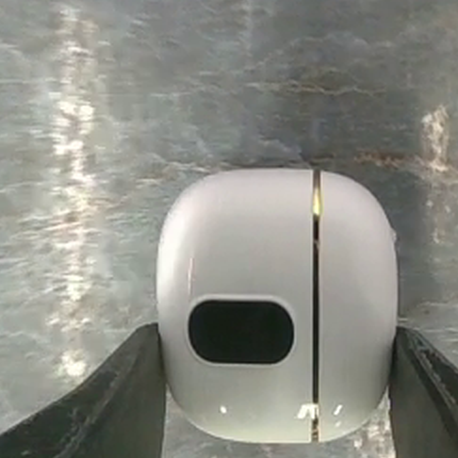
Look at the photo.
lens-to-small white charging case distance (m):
0.129
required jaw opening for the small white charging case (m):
0.043
